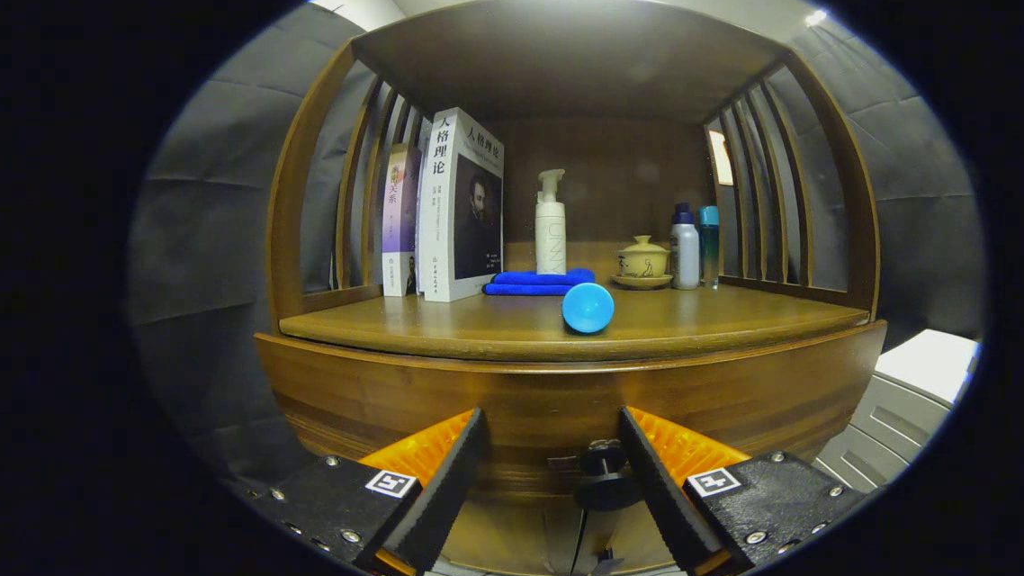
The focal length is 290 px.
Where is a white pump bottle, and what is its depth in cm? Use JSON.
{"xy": [551, 222], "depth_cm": 40.8}
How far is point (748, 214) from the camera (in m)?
0.388
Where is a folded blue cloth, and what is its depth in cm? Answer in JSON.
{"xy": [535, 279], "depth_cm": 36.7}
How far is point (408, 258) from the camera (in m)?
0.357
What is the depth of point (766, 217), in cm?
33.5
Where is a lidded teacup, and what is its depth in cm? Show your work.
Location: (644, 258)
Edge pixels: (618, 256), (668, 269)
Size in pixels = sqrt((668 - 618)^2 + (269 - 256)^2) = 52 px
Physical size: about 7.5 cm
Distance from the camera = focal length * physical size / size in pixels = 290 * 7.5 / 52 = 41.8 cm
